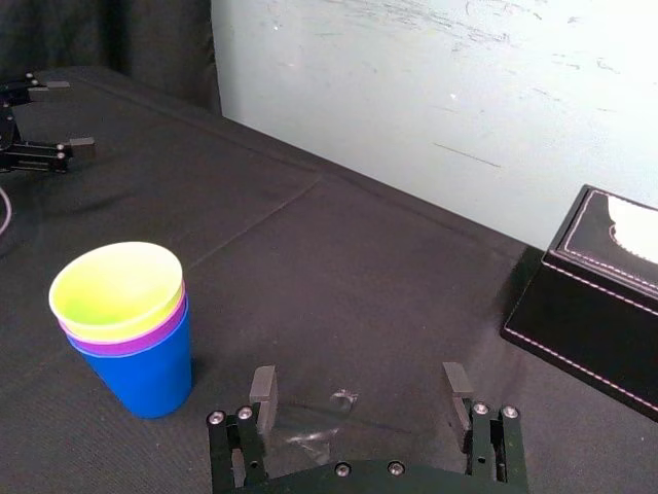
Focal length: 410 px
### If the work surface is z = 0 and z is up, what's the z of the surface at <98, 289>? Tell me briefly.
Its height is 8.6 centimeters.

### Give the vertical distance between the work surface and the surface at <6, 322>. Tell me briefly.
Its height is 0.0 centimeters.

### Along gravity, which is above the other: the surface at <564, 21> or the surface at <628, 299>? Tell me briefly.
It's the surface at <564, 21>.

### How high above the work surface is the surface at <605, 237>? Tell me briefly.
Its height is 9.6 centimeters.

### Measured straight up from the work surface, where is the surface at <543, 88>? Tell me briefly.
Its height is 9.1 centimeters.

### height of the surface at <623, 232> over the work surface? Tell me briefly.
It's 10.1 centimeters up.

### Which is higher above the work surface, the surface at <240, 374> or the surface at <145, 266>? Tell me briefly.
The surface at <145, 266> is higher.

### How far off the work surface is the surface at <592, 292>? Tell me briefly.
Its height is 8.1 centimeters.

